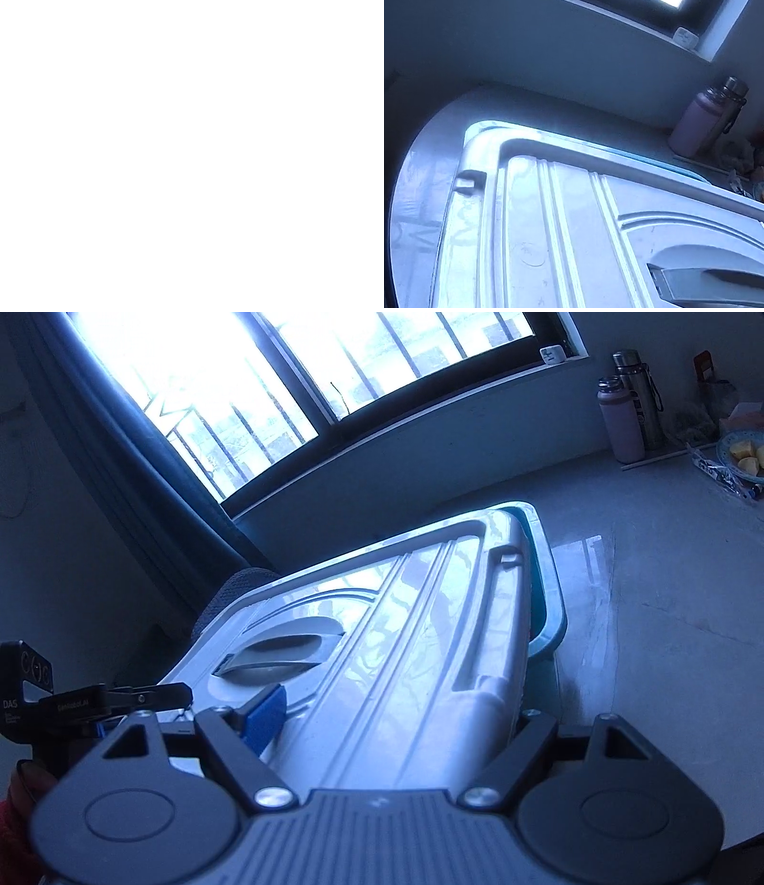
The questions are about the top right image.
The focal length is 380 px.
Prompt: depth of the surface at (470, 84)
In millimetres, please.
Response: About 895 millimetres

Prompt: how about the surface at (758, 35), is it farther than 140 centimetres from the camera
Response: No

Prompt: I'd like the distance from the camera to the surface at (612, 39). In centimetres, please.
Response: About 89.8 centimetres

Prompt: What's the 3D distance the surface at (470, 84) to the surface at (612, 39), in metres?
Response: About 0.350 metres

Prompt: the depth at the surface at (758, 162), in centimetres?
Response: About 109.4 centimetres

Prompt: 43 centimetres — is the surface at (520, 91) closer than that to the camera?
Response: No

